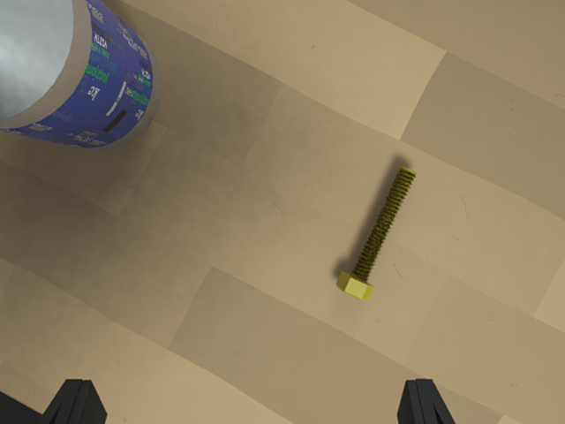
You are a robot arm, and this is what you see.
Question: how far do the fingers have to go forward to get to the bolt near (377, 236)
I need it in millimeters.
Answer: 117 mm

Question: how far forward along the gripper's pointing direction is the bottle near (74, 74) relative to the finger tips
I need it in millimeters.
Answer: 103 mm

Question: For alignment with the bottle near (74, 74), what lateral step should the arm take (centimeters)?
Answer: Left by 6.7 cm

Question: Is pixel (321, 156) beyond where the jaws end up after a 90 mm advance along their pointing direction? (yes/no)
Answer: Yes

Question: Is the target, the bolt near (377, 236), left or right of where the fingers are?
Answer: Right

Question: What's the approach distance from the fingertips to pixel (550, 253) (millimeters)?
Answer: 116 mm

